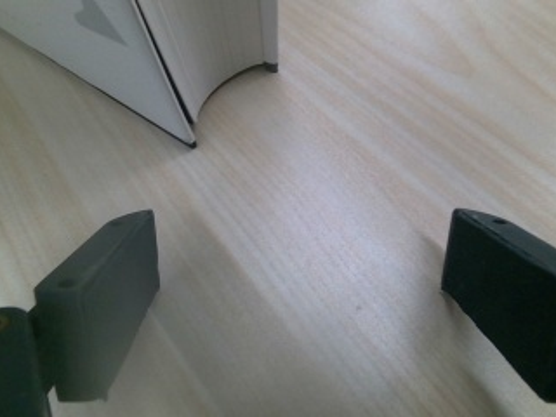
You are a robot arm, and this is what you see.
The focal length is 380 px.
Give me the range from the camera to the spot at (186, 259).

10.7 cm

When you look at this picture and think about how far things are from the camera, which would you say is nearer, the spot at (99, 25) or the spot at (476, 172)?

the spot at (99, 25)

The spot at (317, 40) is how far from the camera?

14.1 cm

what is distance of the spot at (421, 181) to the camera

11.7 cm

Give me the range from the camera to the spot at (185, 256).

10.7 cm

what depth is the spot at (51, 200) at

11.5 cm

